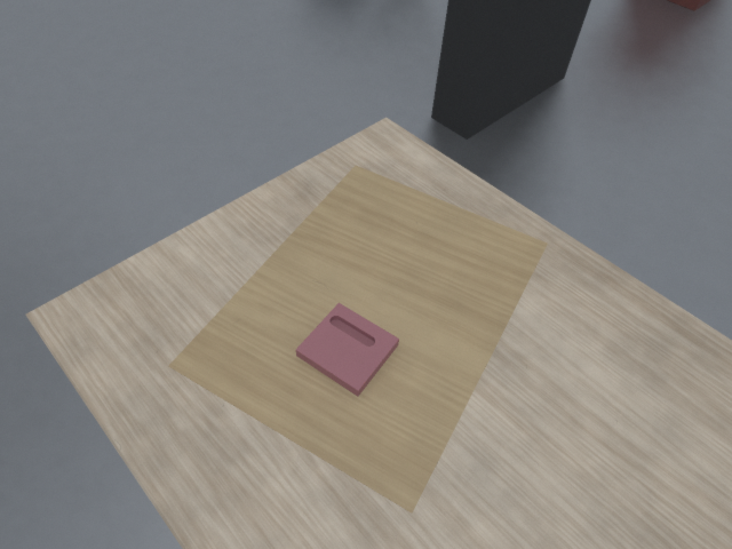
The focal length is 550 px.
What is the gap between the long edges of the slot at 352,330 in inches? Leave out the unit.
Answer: 0.5
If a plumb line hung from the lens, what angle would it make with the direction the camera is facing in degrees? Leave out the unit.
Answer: 39
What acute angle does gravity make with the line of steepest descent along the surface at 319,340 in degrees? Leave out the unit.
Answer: 90
